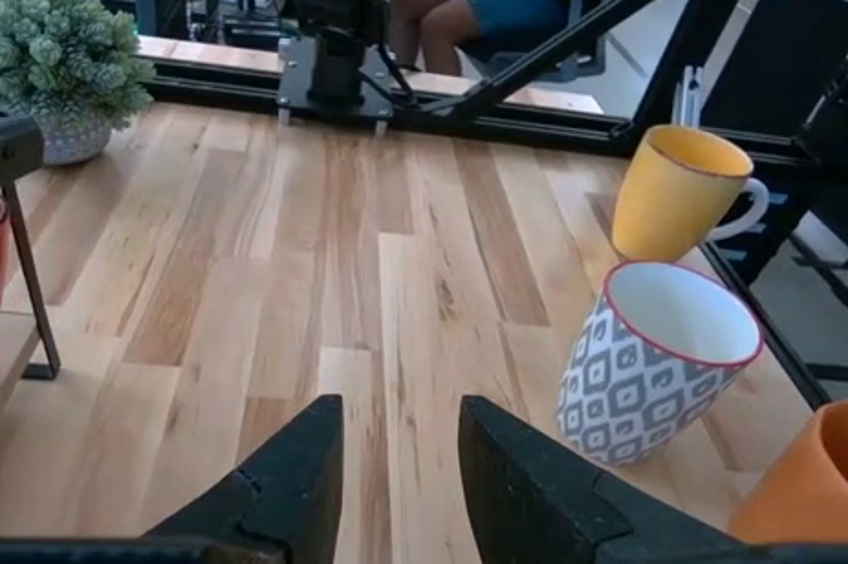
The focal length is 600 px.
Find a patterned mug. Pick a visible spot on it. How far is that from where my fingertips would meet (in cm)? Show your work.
Where the fingertips would meet: at (410, 423), depth ≈ 11.0 cm
Patterned mug: at (674, 314), depth ≈ 35.3 cm
Ahead = object depth − fingertip depth = 35.3 − 11.0 = 24.3 cm
Right of the fingertips ≈ 18.1 cm
Down from the fingertips ≈ -2.2 cm
Distance = √(ahead² + right² + down²) = √(24.3² + 18.1² + (-2.2)²) = 30.4 cm
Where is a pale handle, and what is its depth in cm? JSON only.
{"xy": [761, 196], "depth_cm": 50.4}
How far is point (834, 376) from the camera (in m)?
1.886
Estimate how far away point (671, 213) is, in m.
0.488
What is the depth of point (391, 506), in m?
0.328
